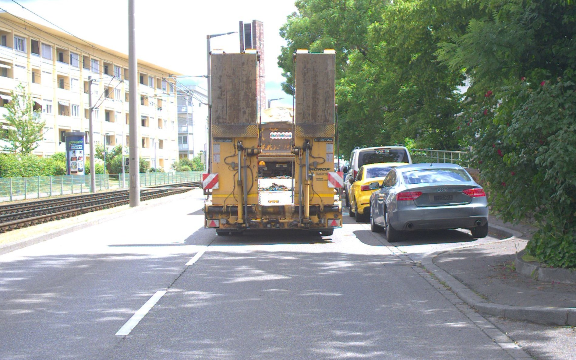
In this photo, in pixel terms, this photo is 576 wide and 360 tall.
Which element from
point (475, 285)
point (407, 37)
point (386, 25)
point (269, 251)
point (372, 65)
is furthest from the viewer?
point (372, 65)

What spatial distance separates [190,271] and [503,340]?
20.9ft

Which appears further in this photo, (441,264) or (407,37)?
(407,37)

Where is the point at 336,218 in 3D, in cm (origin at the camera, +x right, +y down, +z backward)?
(87, 70, -1878)

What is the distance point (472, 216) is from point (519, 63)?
6.28 m

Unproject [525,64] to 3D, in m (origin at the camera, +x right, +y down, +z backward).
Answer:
(2.86, -1.38, -12.56)

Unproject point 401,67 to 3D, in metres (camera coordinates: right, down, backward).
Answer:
(4.29, -4.19, -39.27)

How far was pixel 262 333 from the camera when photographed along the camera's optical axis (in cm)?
921

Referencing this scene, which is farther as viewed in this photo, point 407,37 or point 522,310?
point 407,37

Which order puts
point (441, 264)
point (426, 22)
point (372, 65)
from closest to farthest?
point (441, 264), point (426, 22), point (372, 65)

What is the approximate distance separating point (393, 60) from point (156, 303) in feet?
89.3

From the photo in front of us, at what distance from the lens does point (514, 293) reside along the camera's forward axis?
1126 cm

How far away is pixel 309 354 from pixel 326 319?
1857mm

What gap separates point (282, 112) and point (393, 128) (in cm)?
1336

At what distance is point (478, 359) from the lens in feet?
26.6

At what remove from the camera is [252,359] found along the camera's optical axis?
798cm

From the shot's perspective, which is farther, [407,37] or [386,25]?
[386,25]

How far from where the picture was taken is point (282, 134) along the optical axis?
2966 cm

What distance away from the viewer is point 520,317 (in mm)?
9654

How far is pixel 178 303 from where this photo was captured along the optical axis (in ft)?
36.7

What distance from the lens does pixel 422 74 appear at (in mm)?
36707

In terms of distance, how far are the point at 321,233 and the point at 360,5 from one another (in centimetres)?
2251

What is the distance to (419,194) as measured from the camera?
59.9ft
